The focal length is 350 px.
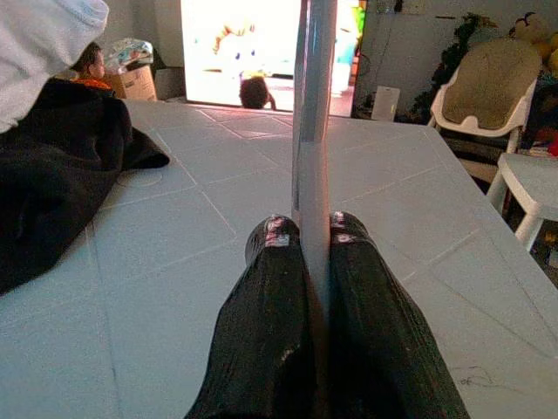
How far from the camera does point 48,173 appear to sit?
250mm

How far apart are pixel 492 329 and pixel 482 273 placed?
0.061m

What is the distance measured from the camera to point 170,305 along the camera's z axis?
8.59 inches

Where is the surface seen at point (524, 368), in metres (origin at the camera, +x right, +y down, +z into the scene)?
(0.138, 0.091, 0.197)

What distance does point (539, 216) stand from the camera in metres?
0.950

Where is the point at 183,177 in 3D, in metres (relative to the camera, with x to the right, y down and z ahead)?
(-0.106, -0.031, 0.391)

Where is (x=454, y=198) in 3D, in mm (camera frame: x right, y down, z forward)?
(196, -8, 390)

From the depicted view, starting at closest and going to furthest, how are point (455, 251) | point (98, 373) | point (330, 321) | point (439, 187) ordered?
point (330, 321) → point (98, 373) → point (455, 251) → point (439, 187)

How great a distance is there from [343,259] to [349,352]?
0.018 metres

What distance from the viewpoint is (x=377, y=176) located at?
43.4cm

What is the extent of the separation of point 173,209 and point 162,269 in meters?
0.090

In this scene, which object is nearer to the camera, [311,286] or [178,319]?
[311,286]

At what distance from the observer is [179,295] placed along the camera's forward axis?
22.6cm

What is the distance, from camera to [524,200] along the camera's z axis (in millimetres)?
1010

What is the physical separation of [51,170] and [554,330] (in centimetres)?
35.4

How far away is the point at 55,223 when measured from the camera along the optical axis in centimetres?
24.6

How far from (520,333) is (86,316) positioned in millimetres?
265

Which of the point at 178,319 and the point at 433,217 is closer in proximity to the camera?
the point at 178,319

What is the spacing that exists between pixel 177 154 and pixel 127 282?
0.253 meters

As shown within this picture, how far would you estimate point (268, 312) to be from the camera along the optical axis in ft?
0.200

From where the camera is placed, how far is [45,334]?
194 millimetres

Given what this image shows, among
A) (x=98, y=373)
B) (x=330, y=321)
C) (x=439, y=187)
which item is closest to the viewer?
(x=330, y=321)

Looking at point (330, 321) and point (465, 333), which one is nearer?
point (330, 321)
